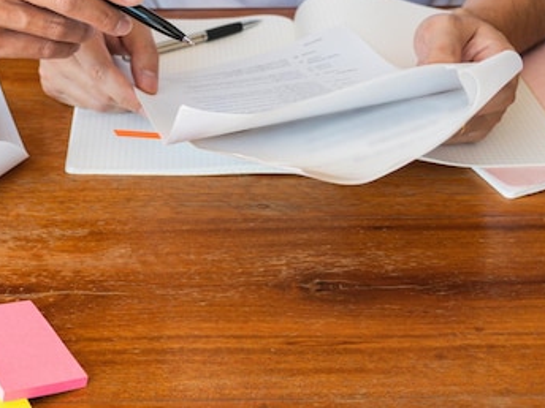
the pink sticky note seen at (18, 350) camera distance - 1.12 metres
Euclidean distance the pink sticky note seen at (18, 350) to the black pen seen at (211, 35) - 0.49 metres
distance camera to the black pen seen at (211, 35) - 1.51 metres
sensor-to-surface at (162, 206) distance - 1.28 metres
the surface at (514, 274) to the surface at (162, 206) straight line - 0.27 metres
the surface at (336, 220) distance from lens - 1.26 metres
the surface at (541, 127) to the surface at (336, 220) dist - 0.23 metres
